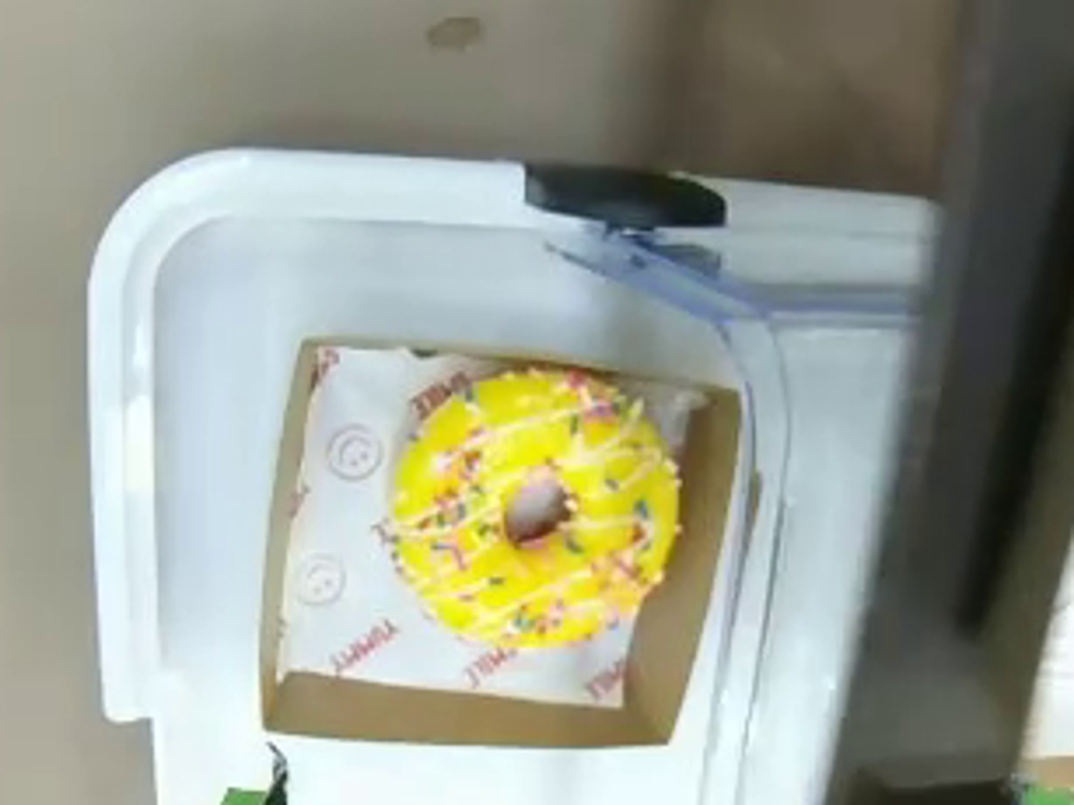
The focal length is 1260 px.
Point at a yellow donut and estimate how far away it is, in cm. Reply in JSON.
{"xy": [537, 488], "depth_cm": 39.6}
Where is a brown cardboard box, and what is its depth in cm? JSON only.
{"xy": [306, 701], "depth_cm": 40.3}
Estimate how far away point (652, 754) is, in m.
0.47
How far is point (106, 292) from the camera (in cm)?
34.2
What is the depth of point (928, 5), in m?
0.42
